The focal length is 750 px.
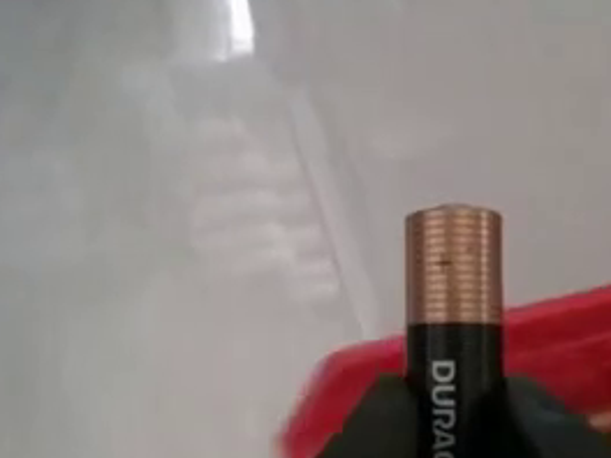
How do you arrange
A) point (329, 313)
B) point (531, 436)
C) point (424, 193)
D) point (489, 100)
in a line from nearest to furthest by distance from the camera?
point (531, 436) < point (329, 313) < point (424, 193) < point (489, 100)

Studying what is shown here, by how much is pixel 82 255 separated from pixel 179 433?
0.087m

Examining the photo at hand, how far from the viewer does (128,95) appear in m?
0.361

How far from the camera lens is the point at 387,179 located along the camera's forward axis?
340 mm

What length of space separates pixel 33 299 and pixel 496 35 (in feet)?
0.841

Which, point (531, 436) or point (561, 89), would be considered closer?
point (531, 436)

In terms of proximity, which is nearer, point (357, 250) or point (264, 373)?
point (264, 373)

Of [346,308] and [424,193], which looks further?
[424,193]

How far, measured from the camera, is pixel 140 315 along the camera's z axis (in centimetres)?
30.2

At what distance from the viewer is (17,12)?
38.7cm

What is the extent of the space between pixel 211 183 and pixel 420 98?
0.109 m

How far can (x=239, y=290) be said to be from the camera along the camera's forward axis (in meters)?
0.308

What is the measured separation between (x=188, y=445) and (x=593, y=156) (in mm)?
226

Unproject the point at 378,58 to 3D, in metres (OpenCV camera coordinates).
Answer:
(0.037, -0.084, 0.378)

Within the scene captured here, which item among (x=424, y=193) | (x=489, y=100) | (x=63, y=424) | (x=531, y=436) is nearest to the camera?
(x=531, y=436)

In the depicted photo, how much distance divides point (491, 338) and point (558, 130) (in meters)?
0.287

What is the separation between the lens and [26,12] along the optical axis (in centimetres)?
38.7

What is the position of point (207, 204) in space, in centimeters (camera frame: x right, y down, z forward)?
(-4.1, -1.0, 33.0)

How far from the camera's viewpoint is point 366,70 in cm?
37.3

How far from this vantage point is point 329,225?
0.325 meters

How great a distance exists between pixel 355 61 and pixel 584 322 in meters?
0.209

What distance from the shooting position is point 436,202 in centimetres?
33.4

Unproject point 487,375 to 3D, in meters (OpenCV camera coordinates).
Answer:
(0.023, 0.019, 0.094)
